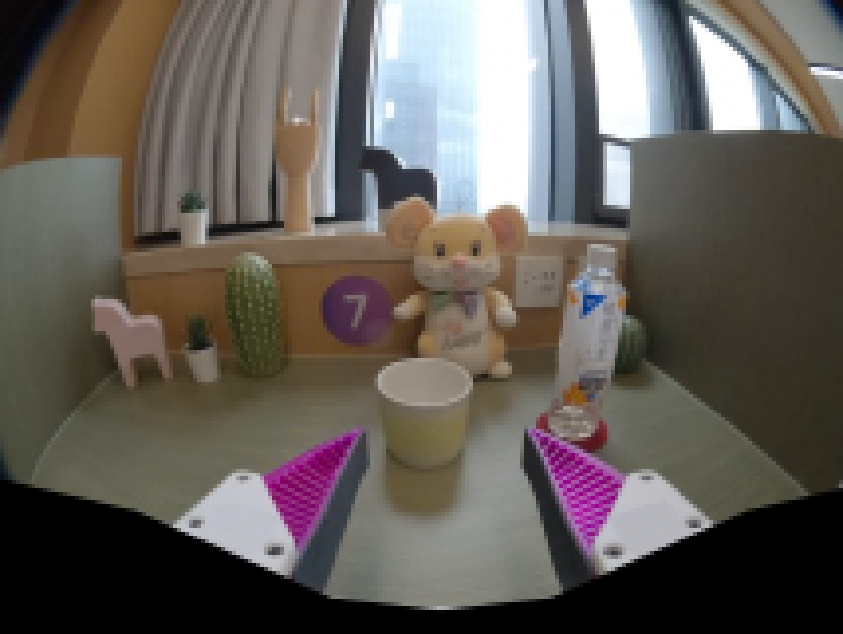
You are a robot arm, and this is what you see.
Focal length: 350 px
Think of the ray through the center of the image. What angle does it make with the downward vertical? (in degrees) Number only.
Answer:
70
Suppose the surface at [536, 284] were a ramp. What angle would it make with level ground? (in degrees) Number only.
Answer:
89
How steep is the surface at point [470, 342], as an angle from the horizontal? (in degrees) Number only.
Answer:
71
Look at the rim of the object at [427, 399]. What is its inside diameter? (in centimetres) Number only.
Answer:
9
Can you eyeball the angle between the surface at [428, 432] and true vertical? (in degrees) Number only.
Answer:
4
